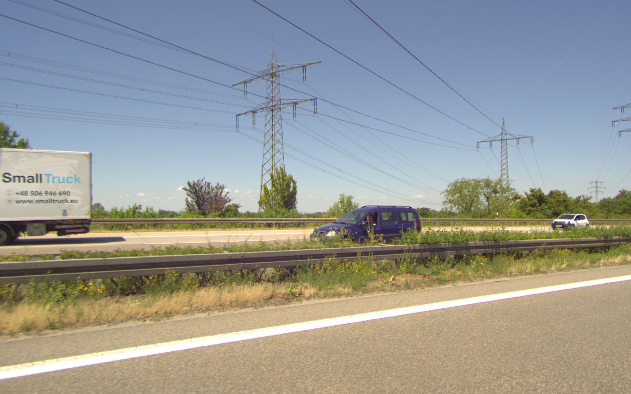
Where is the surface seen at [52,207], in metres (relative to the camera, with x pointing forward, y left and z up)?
(14.79, 10.12, -0.38)

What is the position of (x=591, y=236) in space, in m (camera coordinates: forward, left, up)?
(13.20, -9.37, -1.28)

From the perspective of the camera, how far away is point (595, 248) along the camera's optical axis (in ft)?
43.5

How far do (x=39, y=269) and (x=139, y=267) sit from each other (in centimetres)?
131

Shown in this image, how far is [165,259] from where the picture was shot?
6392 mm

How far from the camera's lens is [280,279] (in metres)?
7.20

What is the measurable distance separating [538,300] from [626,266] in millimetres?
5891

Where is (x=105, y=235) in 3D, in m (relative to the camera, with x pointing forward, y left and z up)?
(17.29, 9.46, -1.68)

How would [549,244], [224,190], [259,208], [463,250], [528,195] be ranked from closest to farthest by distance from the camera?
[463,250]
[549,244]
[259,208]
[224,190]
[528,195]

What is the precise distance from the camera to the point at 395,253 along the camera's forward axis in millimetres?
8825

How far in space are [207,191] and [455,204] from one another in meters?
48.0

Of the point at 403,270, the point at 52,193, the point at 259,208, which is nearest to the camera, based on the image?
the point at 403,270

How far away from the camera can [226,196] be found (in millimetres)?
31947

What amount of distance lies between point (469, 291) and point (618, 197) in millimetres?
77665

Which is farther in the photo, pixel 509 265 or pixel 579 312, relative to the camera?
pixel 509 265

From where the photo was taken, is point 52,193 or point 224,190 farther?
point 224,190

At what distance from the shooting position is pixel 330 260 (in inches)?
304

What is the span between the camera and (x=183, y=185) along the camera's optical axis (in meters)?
30.8

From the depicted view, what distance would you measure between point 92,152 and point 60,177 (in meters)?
1.48

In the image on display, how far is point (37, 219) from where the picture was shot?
47.5 feet

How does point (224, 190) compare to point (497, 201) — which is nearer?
point (224, 190)

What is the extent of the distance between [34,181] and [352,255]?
13.2m

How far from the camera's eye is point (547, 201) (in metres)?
50.4
